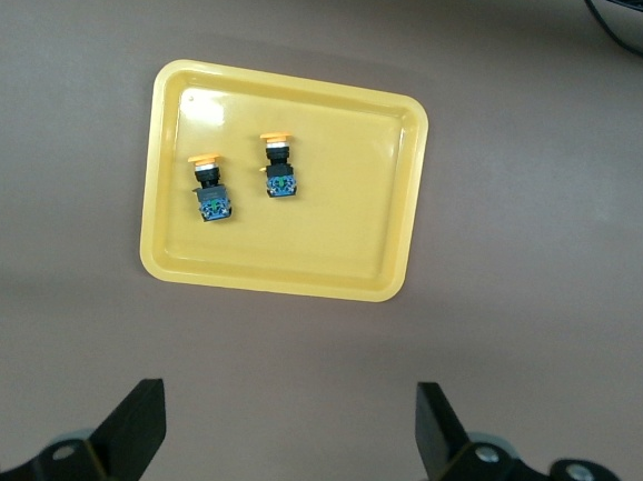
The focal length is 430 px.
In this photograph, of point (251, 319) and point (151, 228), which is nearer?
point (151, 228)

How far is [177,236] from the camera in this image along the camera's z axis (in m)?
0.549

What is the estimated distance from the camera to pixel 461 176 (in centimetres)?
57.9

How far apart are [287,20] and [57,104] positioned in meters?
0.297

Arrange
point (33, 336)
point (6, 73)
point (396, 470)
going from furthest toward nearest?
point (396, 470)
point (33, 336)
point (6, 73)

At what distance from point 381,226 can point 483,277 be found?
16.5cm

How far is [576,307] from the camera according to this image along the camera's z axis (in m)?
0.625

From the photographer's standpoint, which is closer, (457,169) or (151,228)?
(151,228)

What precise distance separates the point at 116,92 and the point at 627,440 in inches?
35.03

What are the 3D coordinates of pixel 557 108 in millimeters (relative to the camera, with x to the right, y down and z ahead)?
(323, -181, 581)

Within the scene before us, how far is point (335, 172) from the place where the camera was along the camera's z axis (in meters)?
0.560

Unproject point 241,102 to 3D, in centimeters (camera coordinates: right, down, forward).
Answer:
(-9.9, -17.2, 53.4)

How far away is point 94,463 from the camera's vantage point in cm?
10.5

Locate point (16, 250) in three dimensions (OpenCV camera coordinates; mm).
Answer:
(-377, 12, 529)

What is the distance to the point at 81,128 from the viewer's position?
20.39 inches

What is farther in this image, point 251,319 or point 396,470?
point 396,470

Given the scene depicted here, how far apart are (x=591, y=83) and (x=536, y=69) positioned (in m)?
0.083

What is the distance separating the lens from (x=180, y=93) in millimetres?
523

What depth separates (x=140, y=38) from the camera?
51.1cm

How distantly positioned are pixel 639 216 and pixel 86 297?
772mm

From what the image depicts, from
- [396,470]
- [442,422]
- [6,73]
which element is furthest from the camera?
[396,470]

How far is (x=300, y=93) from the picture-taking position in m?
0.528

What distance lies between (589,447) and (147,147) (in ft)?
2.544
